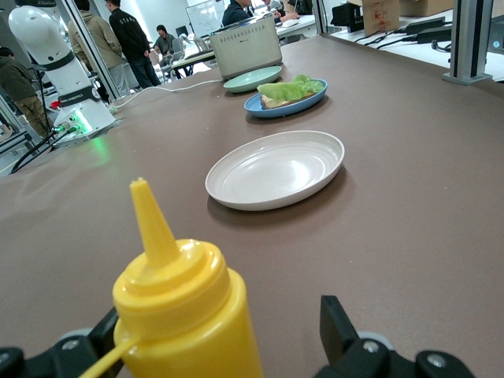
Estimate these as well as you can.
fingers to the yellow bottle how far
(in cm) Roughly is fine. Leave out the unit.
7
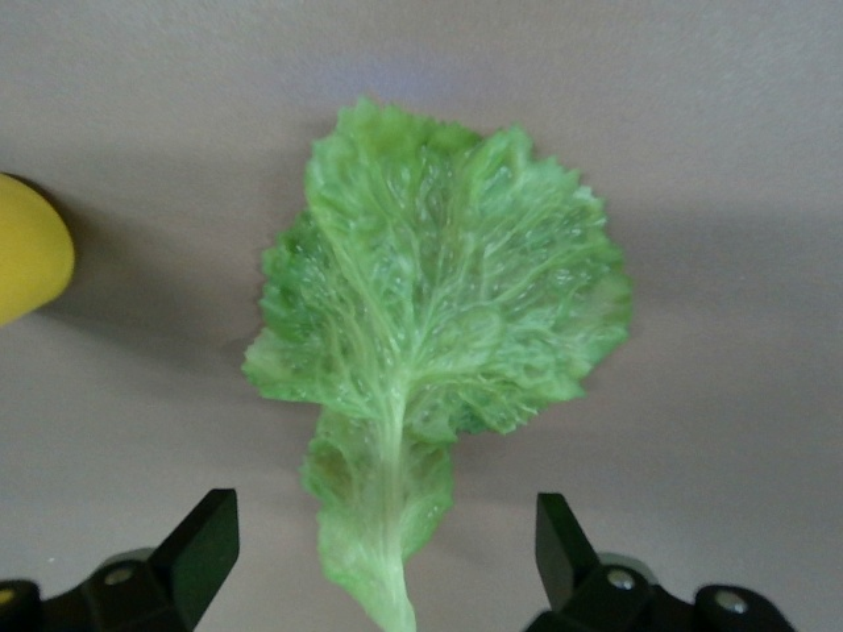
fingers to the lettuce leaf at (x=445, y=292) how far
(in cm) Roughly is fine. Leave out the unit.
7
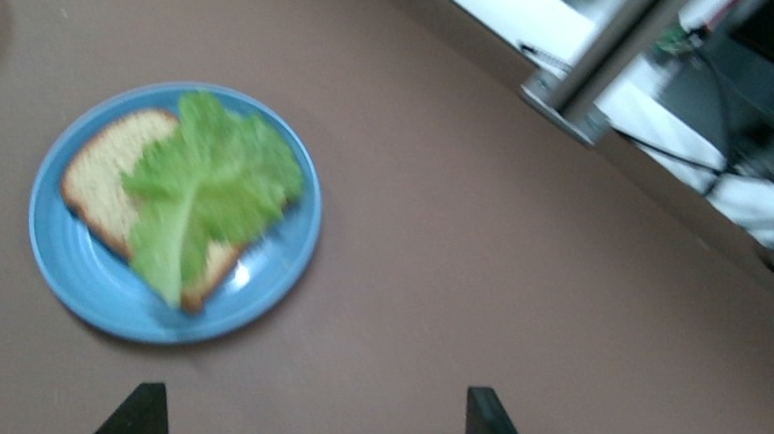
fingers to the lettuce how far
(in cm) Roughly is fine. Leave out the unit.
22
